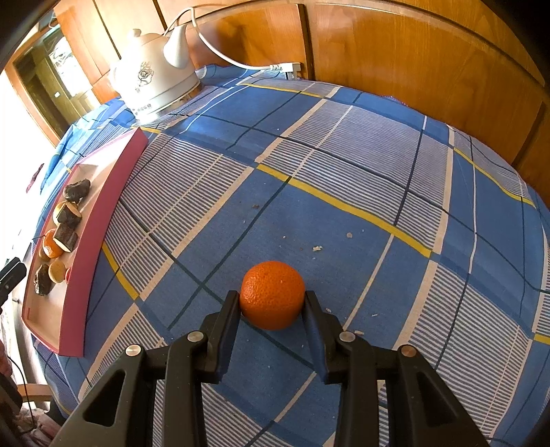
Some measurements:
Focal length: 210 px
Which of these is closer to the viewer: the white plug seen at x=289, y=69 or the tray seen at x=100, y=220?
tray
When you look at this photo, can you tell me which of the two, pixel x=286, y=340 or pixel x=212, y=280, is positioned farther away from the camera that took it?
pixel x=212, y=280
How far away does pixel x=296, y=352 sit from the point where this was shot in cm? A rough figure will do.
11
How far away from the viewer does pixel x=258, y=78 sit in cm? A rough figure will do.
29
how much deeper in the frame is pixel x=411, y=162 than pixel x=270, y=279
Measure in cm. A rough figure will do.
6
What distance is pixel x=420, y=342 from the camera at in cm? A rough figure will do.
10
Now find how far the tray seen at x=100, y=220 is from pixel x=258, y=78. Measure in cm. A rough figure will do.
33
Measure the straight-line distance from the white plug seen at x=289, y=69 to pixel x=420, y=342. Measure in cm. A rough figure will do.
39
